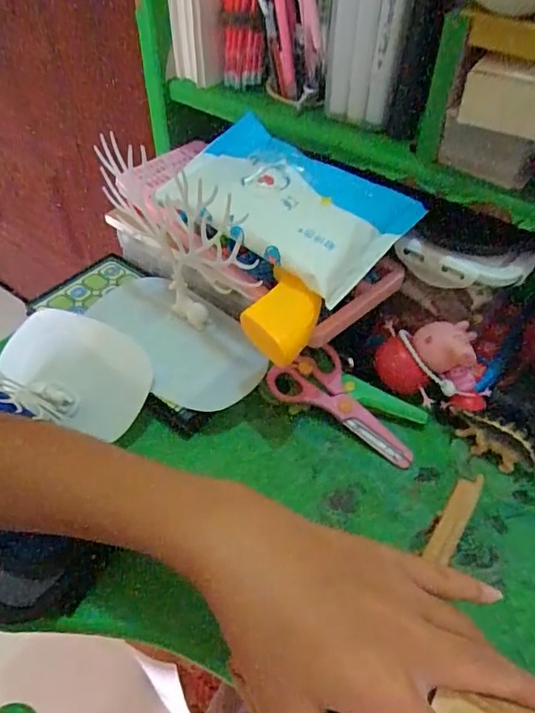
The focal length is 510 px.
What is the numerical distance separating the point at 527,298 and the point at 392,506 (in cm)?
18.6

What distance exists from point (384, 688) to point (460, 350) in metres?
0.252

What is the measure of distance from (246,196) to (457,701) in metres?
0.313

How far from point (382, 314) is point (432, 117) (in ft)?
0.477

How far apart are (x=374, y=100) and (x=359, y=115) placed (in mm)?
18

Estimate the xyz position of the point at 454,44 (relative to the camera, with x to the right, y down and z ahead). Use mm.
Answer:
(116, -194, 318)

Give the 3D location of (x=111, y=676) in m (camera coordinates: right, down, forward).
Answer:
(-0.258, 0.532, 0.851)

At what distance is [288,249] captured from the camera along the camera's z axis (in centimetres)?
34.1

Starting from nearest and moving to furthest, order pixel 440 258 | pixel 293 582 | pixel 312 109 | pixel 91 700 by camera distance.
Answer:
pixel 293 582 < pixel 440 258 < pixel 312 109 < pixel 91 700

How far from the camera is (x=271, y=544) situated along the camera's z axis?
206 mm

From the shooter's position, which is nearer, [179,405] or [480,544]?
[480,544]

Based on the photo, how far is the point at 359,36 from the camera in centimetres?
36.6

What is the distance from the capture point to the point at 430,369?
0.386 m

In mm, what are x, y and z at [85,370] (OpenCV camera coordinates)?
(-143, 11, 403)

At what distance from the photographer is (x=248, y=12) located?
418 mm

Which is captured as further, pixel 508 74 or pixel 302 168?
pixel 302 168

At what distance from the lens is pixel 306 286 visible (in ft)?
1.097

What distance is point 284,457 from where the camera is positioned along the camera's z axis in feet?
1.242

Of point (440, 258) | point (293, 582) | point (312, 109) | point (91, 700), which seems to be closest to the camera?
point (293, 582)

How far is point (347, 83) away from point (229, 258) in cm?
17.6

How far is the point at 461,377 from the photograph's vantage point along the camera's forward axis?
1.257 ft

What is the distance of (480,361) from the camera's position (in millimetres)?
413

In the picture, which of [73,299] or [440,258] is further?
[73,299]
